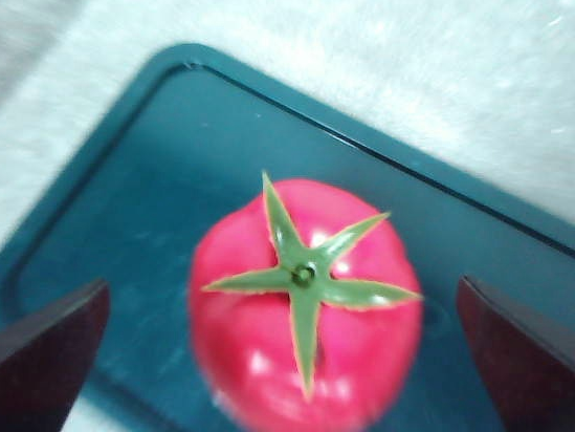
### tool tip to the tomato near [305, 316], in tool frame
right: 0.5 centimetres, then down: 0.9 centimetres, then forward: 0.1 centimetres

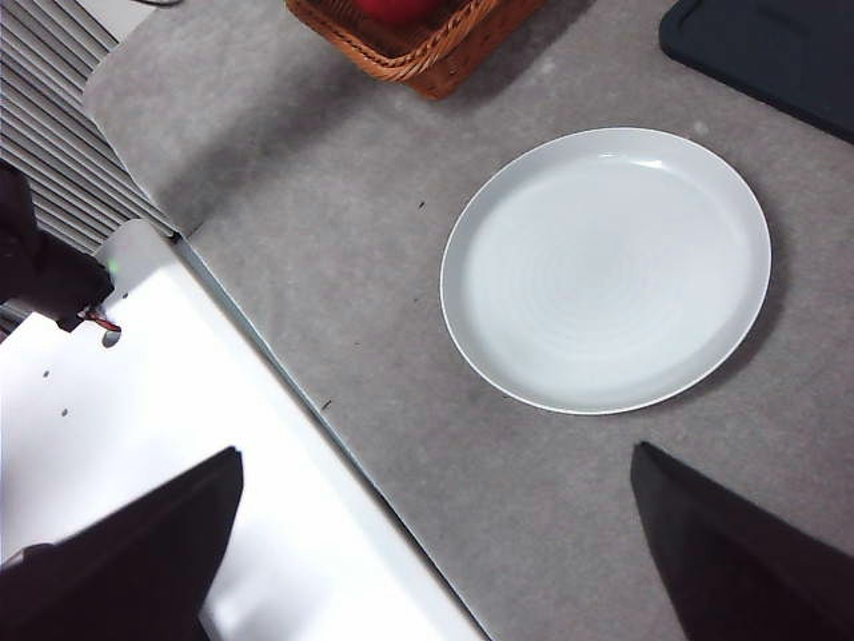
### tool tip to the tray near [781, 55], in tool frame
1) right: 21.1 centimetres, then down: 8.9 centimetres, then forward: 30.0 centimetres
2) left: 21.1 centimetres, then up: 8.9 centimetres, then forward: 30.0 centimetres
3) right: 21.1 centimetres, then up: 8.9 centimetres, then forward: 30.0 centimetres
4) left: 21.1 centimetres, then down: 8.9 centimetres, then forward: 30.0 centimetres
3

